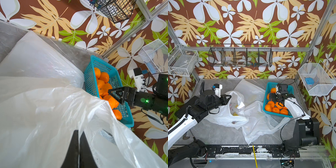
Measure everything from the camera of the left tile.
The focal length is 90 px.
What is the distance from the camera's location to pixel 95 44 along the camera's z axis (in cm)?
74.0

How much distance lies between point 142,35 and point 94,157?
77.0cm

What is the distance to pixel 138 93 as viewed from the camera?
14.56 inches

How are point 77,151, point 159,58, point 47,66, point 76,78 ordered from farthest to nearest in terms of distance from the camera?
point 159,58, point 76,78, point 47,66, point 77,151

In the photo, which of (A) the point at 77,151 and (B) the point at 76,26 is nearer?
(A) the point at 77,151

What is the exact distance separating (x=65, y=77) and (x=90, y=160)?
0.410 meters

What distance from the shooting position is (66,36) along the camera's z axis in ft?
1.912

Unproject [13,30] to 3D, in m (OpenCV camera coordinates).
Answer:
(-0.307, -0.217, 0.385)

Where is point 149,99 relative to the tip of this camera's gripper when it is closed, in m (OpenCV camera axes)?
(0.237, 0.000, 0.252)

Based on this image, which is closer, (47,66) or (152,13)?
(47,66)

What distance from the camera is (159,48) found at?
0.620 metres

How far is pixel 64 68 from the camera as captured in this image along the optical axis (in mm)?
459

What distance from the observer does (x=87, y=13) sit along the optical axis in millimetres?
494

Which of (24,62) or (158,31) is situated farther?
(158,31)

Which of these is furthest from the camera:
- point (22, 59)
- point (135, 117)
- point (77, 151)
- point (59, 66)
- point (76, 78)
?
point (135, 117)

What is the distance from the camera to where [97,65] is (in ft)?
1.896

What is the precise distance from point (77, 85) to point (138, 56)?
0.519 metres

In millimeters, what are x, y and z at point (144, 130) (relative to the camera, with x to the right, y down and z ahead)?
(406, 298, 668)

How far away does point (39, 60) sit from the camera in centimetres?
38.8

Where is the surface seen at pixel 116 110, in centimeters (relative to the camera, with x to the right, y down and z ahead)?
(16.9, 13.0, 51.3)

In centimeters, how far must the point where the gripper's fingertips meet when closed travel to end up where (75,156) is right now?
3.2

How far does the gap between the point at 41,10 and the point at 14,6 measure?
106mm

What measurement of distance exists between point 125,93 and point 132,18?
534 mm

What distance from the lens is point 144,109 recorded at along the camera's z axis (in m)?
0.364

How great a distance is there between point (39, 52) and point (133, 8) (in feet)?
1.776

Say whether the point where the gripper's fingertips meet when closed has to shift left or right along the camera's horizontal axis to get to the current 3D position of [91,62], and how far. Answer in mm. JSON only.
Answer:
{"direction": "right", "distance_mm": 41}

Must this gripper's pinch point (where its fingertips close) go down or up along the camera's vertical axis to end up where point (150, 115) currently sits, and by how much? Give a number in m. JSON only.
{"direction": "down", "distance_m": 0.143}
